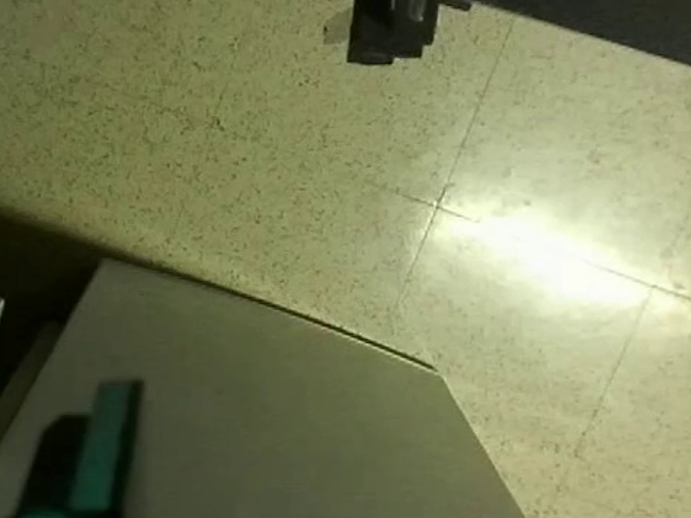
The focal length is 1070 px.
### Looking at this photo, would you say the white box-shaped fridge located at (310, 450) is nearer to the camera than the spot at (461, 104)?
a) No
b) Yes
b) Yes

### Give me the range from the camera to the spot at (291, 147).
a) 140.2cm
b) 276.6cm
a) 140.2cm

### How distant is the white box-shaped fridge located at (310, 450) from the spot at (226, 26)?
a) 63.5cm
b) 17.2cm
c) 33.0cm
a) 63.5cm

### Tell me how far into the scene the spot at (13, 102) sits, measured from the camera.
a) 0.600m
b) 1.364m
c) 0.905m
b) 1.364m

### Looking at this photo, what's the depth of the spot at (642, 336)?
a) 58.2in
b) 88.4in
a) 58.2in

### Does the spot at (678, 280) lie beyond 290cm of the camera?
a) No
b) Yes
a) No

